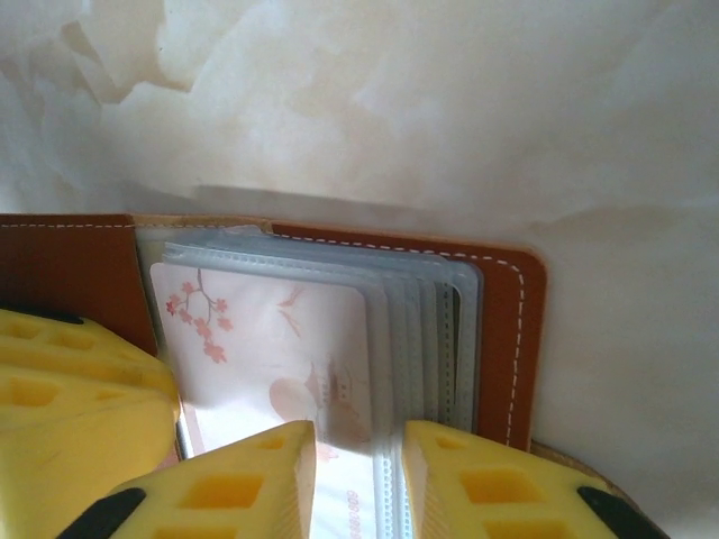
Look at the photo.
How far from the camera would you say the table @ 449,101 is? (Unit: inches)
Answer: 2.9 in
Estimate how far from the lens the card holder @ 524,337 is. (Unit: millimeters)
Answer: 78 mm
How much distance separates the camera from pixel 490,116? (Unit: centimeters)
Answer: 7.2 cm
